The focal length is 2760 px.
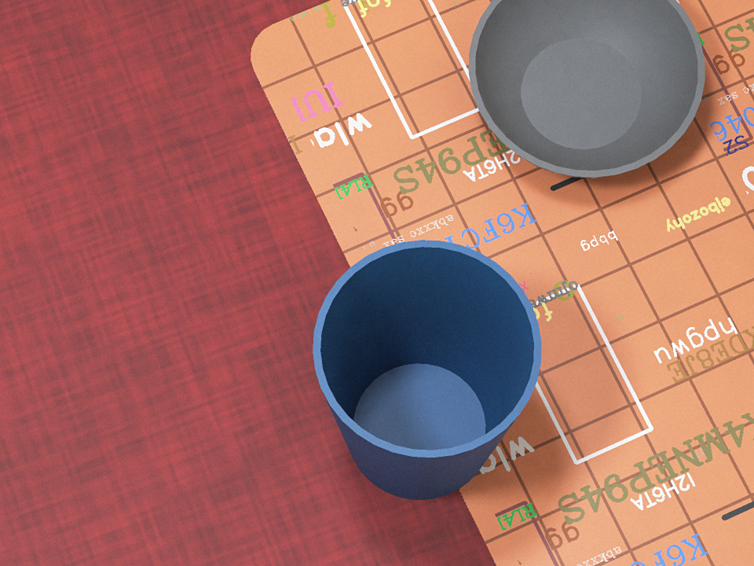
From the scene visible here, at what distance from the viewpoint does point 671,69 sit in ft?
4.010

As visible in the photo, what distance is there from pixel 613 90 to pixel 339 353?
0.199 m

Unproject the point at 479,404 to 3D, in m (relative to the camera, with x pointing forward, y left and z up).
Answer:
(1.181, -0.044, -0.052)

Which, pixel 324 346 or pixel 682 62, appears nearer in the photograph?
pixel 324 346

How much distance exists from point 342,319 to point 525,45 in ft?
0.636

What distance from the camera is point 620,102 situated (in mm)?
1229

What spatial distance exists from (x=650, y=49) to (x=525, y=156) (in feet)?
0.286

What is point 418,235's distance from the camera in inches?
47.68

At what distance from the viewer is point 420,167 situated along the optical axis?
122.2 centimetres

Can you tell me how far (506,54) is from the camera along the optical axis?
1.228 metres

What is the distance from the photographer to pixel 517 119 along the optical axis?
1.222 m

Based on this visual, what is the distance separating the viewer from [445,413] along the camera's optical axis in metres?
1.180

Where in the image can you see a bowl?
[587,81]

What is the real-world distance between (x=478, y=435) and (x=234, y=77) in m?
0.199

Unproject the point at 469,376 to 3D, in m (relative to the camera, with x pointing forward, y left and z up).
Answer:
(1.178, -0.039, -0.040)

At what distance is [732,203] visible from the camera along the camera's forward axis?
3.997 ft

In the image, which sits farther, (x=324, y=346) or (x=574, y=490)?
(x=574, y=490)
